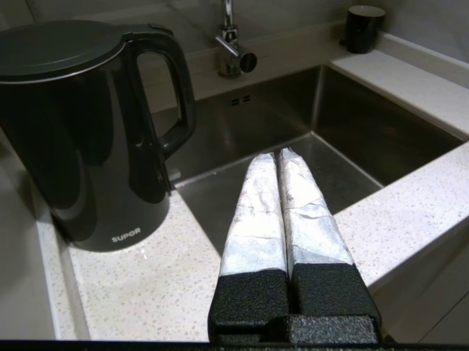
<question>Looking at the tall black cylindrical electric kettle, how wide is it?</question>
<answer>Around 7.4 inches.</answer>
<question>Which object has the greater depth, the kettle handle or the tall black cylindrical electric kettle?</question>
<answer>The kettle handle.</answer>
<question>How far would I have to move to get from the tall black cylindrical electric kettle located at (x=48, y=72) to the kettle handle located at (x=148, y=38) in a straight line?</question>
<answer>Around 4.0 inches.</answer>
